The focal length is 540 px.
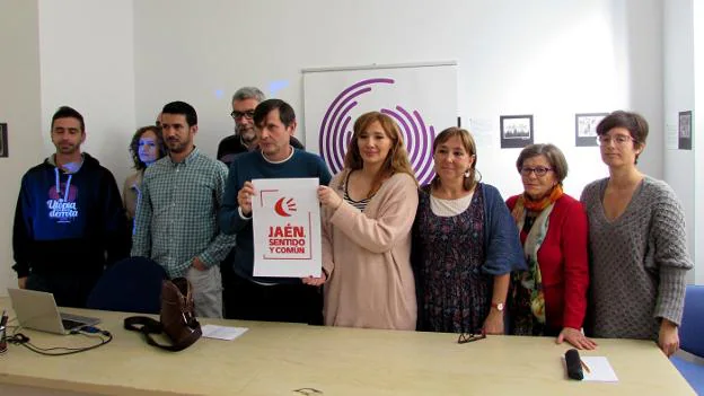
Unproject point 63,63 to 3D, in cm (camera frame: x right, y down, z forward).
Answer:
(-196, -91, 365)

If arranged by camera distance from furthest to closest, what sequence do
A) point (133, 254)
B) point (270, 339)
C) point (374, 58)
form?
1. point (374, 58)
2. point (133, 254)
3. point (270, 339)

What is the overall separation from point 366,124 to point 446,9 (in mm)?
2025

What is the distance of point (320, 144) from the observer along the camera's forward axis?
409cm

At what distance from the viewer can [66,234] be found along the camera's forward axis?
3.14 m

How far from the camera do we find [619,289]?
6.84ft

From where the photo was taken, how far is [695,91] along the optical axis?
3.16 m

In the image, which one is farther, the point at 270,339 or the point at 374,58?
the point at 374,58

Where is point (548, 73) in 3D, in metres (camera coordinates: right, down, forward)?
(1.37, -0.86, 3.72)

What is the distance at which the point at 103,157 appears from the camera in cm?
402

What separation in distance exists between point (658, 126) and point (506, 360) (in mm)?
2574

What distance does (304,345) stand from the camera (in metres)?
1.99

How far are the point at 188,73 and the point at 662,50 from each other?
346 centimetres

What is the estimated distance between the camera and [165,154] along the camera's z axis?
384cm

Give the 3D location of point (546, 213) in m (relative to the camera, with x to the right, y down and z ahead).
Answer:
(0.80, 0.07, 2.21)

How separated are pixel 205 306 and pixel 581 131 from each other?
2709mm

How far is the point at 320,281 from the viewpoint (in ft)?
7.17

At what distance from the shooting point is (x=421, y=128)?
3900 mm

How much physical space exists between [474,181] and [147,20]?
11.1 ft

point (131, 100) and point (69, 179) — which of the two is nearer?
point (69, 179)

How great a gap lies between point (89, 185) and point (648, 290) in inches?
115

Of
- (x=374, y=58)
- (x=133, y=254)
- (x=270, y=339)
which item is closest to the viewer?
(x=270, y=339)

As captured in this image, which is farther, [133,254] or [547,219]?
[133,254]
